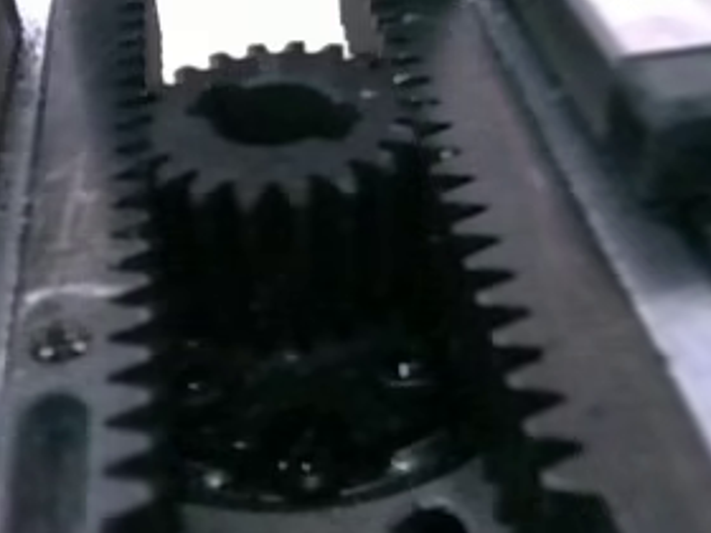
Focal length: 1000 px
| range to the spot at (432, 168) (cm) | 7 |
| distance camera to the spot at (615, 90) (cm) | 7 |
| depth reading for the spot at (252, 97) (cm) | 8 |
